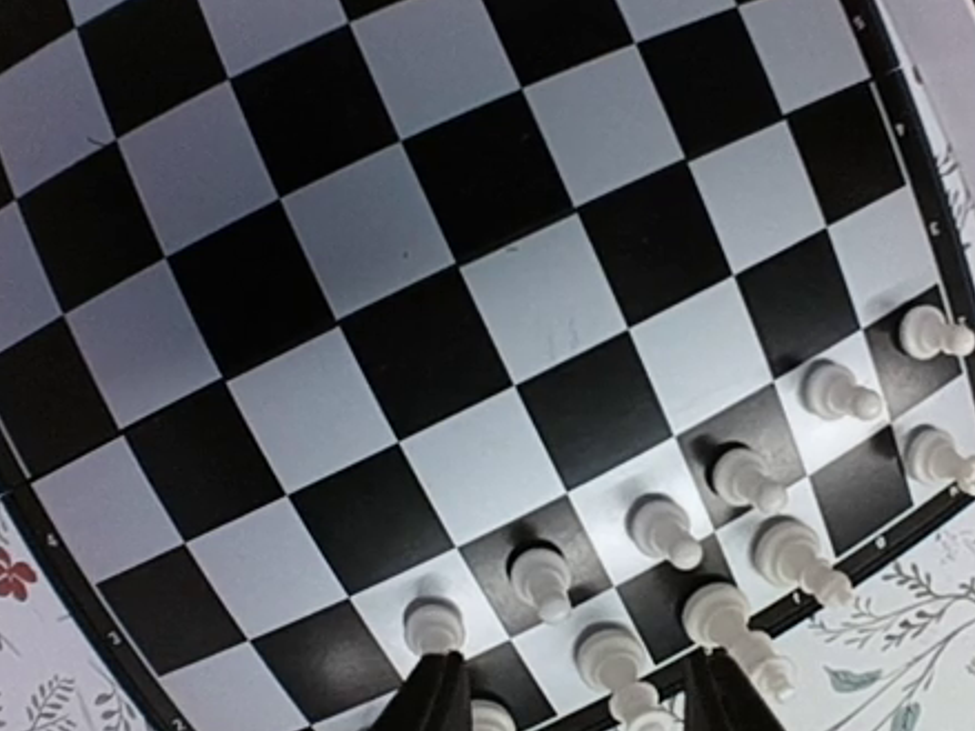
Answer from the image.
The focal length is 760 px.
> need to line up on the board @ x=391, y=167, how much each way
Tell me briefly.
Roughly 4.4 cm to the left and 4.2 cm up.
> Report the distance the white plastic chessman @ x=718, y=612 lies ahead of the fingertips along the gripper's heading. Tell me briefly.
7.5 cm along the approach axis.
> Quick one: lateral offset from the jaws to the white pawn @ x=658, y=525? Tell me briefly.
2.0 cm to the right, approximately.
> In gripper-forward terms, how far away is the board from the tips? Tell me briefly.
10.6 cm or so.
> Looking at the image, is the white plastic chessman @ x=718, y=612 situated on the gripper's left or right? Tell me briefly.
Right, that's it.
